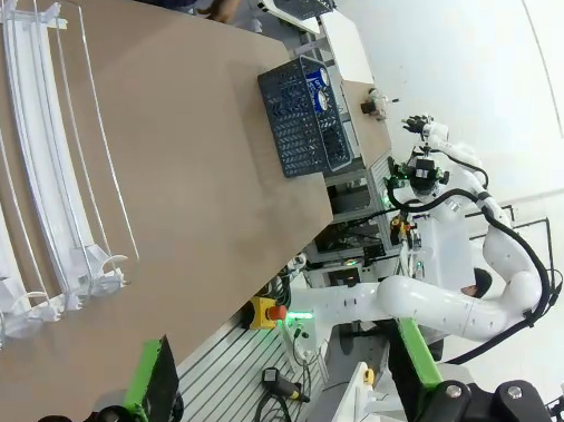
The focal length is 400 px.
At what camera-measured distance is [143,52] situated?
623mm

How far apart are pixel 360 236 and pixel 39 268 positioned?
285.1 cm

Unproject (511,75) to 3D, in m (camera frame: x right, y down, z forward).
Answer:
(2.405, -1.443, 3.609)

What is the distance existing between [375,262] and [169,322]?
275.9cm

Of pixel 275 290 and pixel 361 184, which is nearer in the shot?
pixel 275 290

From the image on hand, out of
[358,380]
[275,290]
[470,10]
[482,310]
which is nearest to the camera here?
[482,310]

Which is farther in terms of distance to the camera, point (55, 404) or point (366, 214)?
point (366, 214)

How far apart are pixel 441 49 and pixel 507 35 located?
30.19 inches

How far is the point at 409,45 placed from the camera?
4.084m

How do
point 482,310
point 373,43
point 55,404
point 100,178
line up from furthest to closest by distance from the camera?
point 373,43, point 482,310, point 100,178, point 55,404

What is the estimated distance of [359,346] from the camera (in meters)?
3.598

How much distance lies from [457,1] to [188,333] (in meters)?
4.499

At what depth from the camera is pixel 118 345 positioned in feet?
1.567

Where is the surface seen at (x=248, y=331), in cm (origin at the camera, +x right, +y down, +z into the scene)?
(-8.6, 30.5, 98.8)

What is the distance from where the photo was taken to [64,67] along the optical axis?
1.539 feet

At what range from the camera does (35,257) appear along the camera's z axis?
1.290ft

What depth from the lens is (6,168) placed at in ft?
1.228

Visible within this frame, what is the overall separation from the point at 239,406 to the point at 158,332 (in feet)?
1.502

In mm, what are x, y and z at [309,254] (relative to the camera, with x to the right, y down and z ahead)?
(223, 353, 3255)

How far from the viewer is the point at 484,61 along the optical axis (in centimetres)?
372.5

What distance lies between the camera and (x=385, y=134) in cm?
331.9

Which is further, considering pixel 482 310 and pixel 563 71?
pixel 563 71

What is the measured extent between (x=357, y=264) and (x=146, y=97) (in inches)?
105.96
